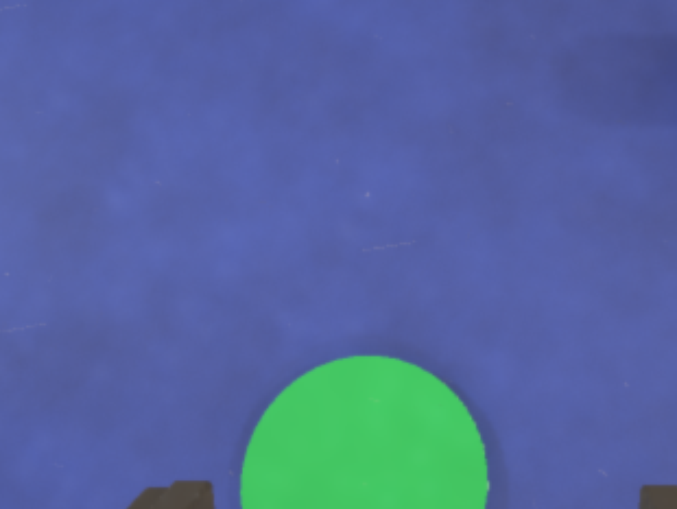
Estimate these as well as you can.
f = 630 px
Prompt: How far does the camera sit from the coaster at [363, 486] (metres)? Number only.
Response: 0.243

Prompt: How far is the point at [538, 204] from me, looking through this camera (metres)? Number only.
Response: 0.259

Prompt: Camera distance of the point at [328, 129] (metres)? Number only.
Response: 0.293

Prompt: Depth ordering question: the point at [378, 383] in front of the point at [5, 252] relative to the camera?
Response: Yes

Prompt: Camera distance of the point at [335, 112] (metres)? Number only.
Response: 0.295

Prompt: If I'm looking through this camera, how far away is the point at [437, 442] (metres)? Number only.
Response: 0.240

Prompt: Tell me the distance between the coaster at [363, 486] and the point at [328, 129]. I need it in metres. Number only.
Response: 0.153

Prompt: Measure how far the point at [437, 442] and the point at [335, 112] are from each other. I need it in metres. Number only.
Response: 0.152

